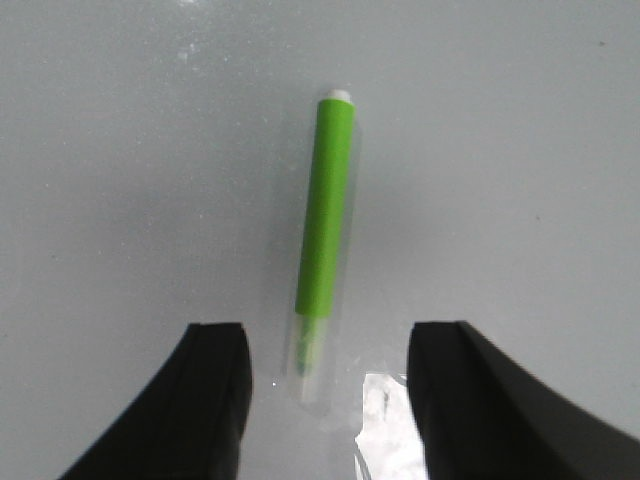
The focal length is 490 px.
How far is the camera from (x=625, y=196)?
21.9cm

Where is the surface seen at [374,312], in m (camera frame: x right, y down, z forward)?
(0.026, 0.037, 0.219)

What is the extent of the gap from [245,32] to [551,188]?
154mm

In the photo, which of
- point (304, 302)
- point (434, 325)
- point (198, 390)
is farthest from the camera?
point (304, 302)

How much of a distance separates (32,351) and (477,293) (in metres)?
0.20

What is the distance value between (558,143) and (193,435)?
0.20 meters

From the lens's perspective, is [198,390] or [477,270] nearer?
[198,390]

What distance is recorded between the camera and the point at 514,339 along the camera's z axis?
0.22 meters

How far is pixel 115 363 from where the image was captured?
220mm

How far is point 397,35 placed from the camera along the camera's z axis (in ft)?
0.73

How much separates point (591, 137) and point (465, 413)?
183 mm

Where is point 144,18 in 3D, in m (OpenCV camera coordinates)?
(-0.078, -0.096, 0.226)

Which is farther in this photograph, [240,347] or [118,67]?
[118,67]

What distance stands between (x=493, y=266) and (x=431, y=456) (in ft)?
0.47

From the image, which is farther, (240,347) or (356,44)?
(356,44)

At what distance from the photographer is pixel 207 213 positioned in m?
0.22

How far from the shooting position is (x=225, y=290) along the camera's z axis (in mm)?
220

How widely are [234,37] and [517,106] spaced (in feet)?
0.43

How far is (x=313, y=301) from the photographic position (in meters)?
0.21

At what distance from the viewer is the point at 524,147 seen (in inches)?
8.68

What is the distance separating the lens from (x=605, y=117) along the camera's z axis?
22.0cm

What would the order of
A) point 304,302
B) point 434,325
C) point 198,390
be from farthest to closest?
1. point 304,302
2. point 434,325
3. point 198,390

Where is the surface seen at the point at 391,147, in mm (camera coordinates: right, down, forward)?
(34, -37, 222)
